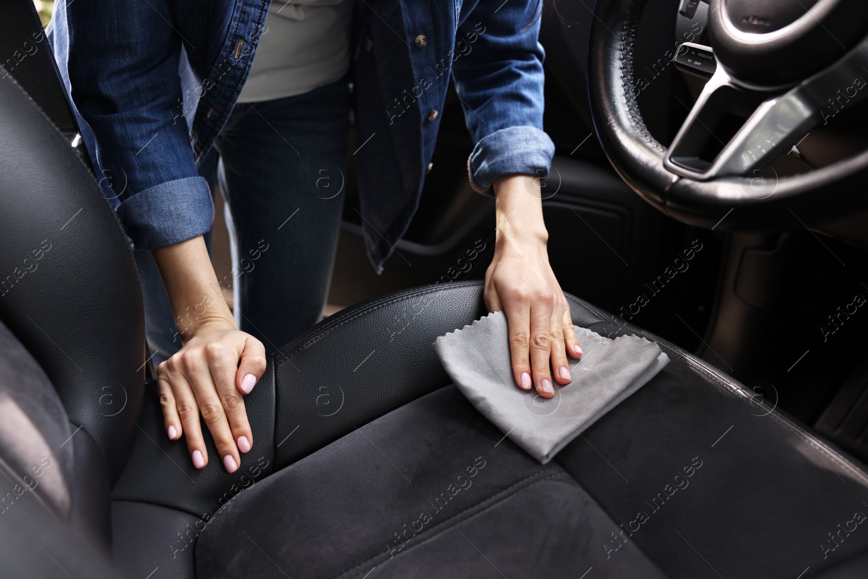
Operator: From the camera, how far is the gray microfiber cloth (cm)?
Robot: I'd say 68.8 cm.
